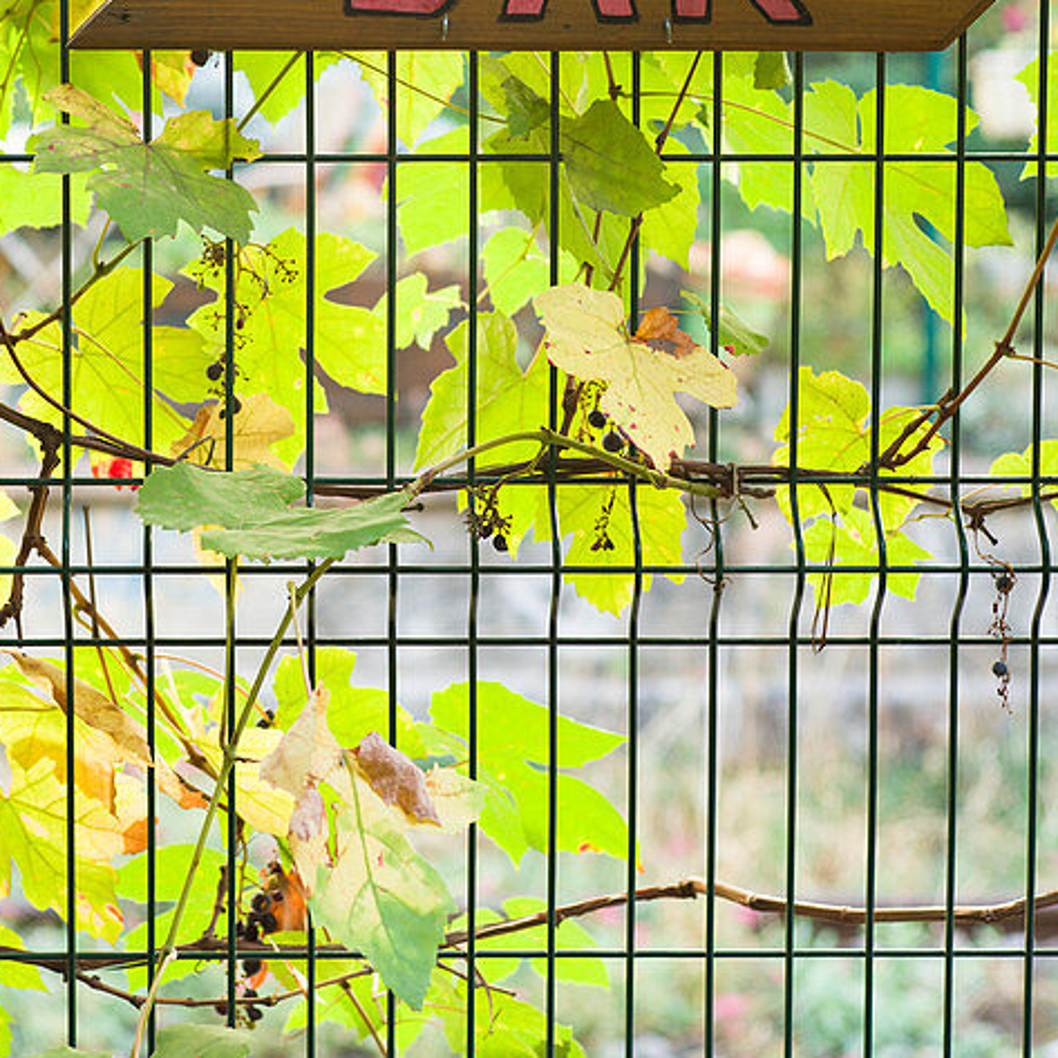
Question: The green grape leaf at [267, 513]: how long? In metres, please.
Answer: 0.16

